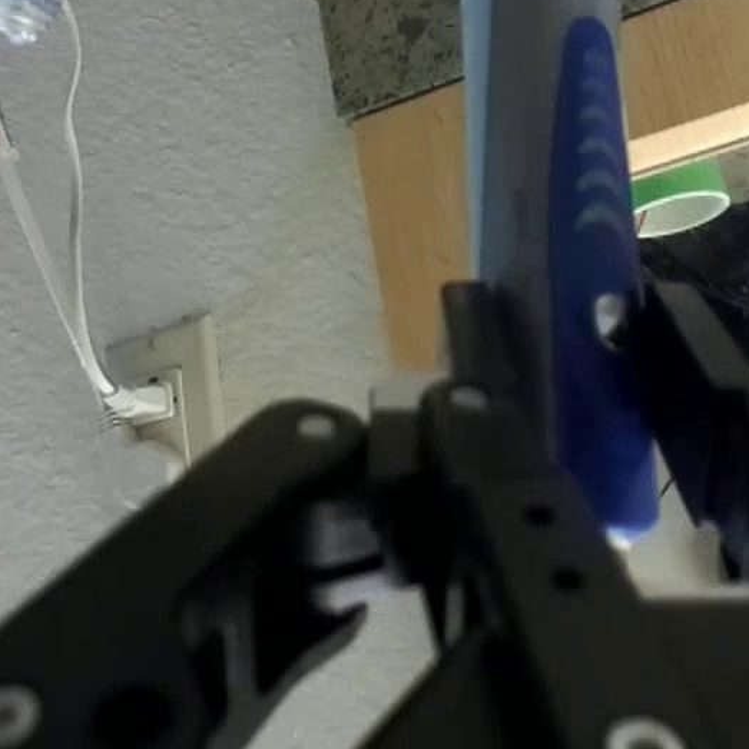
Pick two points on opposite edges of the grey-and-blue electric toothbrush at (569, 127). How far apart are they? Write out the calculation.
Real size: about 2.4 cm
Edge pixels: (468, 134), (624, 124)
Size in pixels = sqrt((624 - 468)^2 + (134 - 124)^2) = 156 px
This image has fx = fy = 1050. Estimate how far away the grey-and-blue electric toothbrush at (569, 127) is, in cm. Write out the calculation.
Distance from the camera = focal length * real size / size in pixels = 1050 * 2.4 / 156 = 16.2 cm
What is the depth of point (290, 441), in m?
0.12
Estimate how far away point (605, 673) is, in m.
0.07
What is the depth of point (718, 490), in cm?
12.5
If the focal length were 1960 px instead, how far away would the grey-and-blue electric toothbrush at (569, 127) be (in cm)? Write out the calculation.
Distance from the camera = focal length * real size / size in pixels = 1960 * 2.4 / 156 = 30.2 cm
